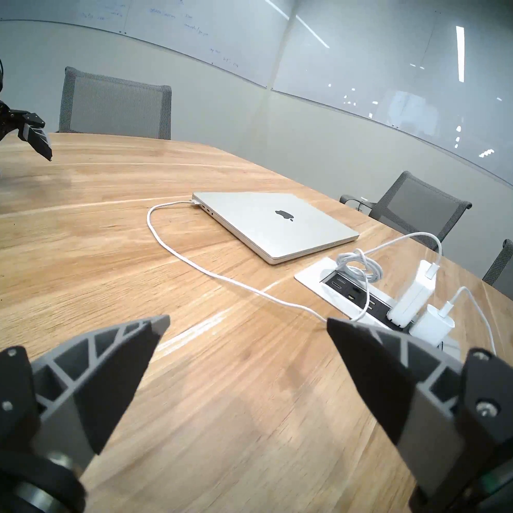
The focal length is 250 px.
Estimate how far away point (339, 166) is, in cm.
244.6
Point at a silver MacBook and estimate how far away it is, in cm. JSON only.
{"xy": [283, 228], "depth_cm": 44.7}
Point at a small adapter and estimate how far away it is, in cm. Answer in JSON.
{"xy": [421, 287], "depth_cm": 28.3}
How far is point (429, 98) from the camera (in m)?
1.83
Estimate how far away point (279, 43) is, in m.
2.44
